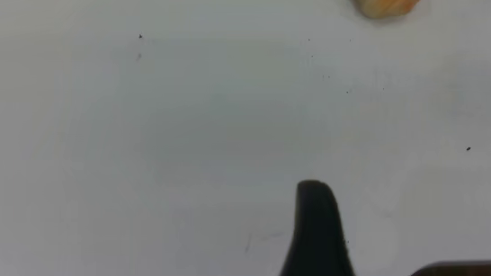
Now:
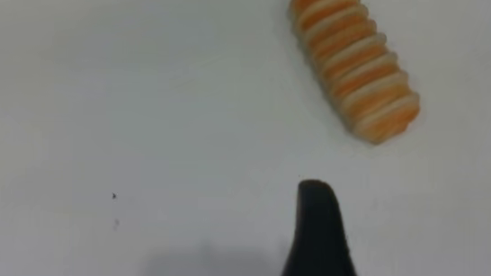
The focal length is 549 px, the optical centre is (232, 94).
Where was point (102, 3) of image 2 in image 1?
out of view
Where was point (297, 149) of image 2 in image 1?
[310, 22]
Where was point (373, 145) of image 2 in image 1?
[381, 24]
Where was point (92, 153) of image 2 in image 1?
[127, 4]
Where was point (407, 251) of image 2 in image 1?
[403, 111]
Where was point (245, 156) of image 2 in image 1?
[263, 23]
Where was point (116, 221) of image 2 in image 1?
[140, 58]
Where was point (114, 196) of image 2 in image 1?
[141, 39]
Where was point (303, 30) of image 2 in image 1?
out of view
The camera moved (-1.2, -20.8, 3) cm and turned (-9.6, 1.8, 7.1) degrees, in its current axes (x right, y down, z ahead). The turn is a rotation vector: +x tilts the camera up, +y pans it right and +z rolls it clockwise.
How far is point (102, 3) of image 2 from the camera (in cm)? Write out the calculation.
Same point in image 1: out of view, so can't triangulate
Depth by eye ≈ 51.4 cm
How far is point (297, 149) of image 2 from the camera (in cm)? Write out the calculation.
Same point in image 1: (310, 22)
Lens distortion: small
Without the rotation = (310, 22) rotated by (9.6, -1.8, -7.1) degrees = (279, -82)
Shift in y = -82 - 149 = -231 px
Pixels from centre = -82 - 94 = -176 px
Depth = (focal length · move down - pixels from centre · move ahead) / shift = (549 · (-20.8) - (-176) · 3) / (-231) = (-11419.2 - (-528)) / (-231) = -10891.2 / (-231) = 47.1 cm
